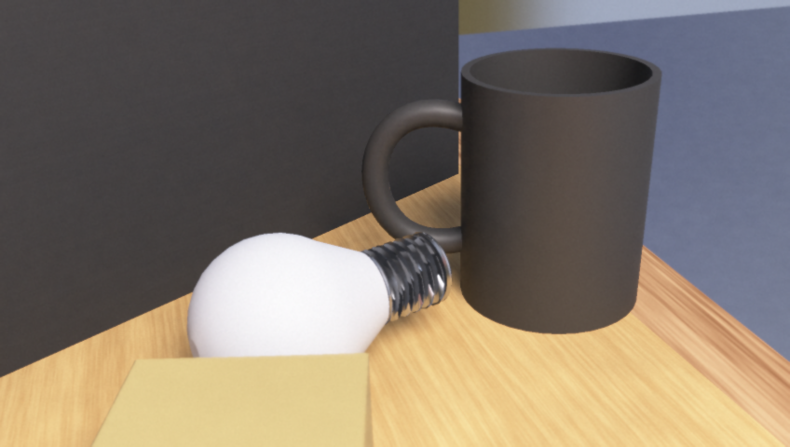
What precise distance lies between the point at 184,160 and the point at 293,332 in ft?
0.357

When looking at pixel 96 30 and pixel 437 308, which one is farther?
pixel 437 308

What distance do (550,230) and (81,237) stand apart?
0.529ft

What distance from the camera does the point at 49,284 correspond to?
0.878 ft

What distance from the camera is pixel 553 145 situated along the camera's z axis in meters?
0.247

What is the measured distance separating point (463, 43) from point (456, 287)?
462.1 cm

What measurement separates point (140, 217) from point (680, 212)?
2.371 m

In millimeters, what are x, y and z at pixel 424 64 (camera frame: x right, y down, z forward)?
(14, -77, 376)

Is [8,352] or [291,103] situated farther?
[291,103]

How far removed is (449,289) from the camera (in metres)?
0.260

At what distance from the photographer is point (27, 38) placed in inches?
9.46

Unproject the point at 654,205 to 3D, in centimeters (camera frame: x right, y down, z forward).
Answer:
(83.1, -5.8, 250.0)

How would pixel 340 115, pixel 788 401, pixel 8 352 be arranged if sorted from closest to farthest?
pixel 788 401
pixel 8 352
pixel 340 115

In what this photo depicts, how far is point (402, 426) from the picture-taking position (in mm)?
234

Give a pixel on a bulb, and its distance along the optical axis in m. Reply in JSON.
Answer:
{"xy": [310, 294], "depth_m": 0.217}

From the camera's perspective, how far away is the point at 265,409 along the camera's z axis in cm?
15.9

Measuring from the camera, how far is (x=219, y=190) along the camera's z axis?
309 mm

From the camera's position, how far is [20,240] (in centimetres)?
25.6
